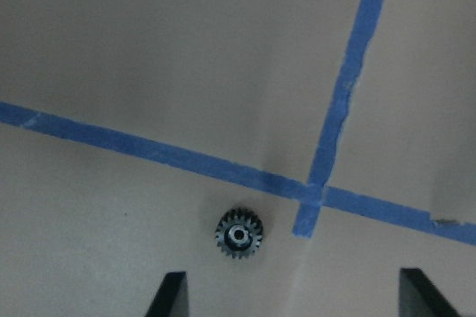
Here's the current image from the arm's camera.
Grasp planning: width of the bearing gear at [239, 227]?
0.9 in
What is the distance between the camera and the bearing gear at [239, 227]?
7.6 in
